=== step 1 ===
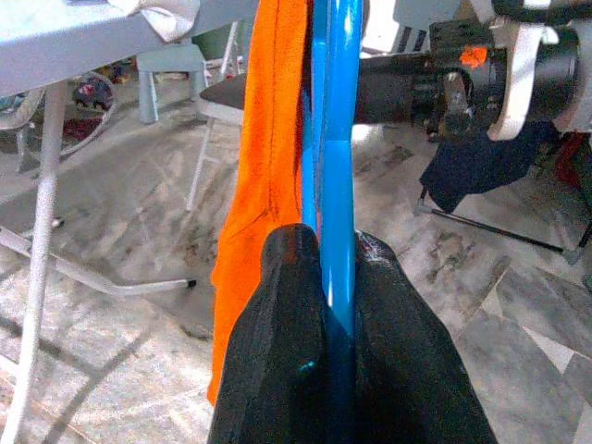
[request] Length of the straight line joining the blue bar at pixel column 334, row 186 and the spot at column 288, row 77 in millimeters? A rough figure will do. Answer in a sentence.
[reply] I'd say 79 millimetres.
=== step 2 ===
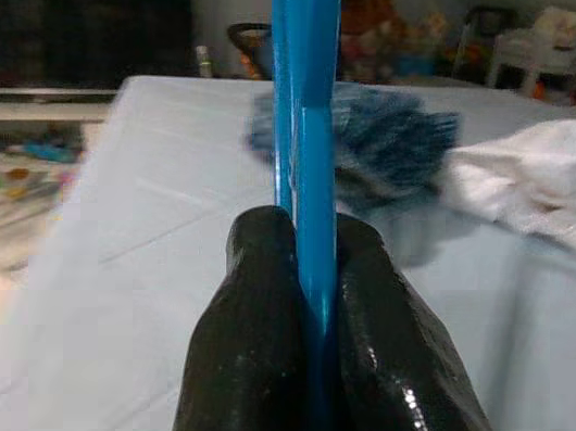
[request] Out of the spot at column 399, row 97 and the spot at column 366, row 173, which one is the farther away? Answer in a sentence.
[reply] The more distant is the spot at column 399, row 97.
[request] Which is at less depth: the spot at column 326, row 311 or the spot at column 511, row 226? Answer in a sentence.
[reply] The closer one is the spot at column 326, row 311.
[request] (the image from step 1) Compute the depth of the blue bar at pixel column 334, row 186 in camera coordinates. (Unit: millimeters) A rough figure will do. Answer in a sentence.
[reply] The blue bar at pixel column 334, row 186 sits about 73 millimetres away.
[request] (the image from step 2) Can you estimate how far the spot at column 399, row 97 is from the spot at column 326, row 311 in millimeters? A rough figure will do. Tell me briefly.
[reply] Straight line: 356 millimetres.
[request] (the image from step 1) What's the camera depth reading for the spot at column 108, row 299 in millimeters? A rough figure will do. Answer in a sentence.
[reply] I'd say 958 millimetres.
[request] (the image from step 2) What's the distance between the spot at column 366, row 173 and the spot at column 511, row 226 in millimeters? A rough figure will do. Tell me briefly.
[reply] About 159 millimetres apart.
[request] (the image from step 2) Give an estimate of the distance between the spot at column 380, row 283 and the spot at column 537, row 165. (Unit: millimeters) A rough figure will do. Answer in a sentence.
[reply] I get 319 millimetres.
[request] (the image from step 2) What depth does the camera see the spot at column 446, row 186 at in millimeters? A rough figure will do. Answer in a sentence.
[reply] The spot at column 446, row 186 sits about 404 millimetres away.
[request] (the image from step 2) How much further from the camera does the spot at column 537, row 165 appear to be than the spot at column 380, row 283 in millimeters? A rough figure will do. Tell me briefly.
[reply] Approximately 264 millimetres.
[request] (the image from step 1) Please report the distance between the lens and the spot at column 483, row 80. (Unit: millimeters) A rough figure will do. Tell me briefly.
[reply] 175 millimetres or so.
